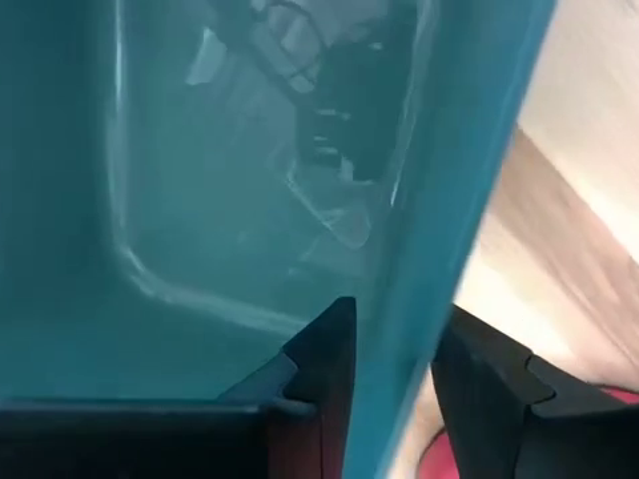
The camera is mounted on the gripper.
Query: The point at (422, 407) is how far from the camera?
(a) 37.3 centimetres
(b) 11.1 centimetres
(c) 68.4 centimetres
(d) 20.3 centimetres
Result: d
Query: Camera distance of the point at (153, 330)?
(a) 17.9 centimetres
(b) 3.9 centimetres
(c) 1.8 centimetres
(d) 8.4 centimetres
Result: a
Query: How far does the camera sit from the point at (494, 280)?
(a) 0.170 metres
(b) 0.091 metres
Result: a
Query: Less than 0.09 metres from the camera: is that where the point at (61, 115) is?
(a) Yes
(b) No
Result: b
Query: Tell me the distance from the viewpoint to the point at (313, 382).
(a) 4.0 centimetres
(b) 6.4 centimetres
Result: b
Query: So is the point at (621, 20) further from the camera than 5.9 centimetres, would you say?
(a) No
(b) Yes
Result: b
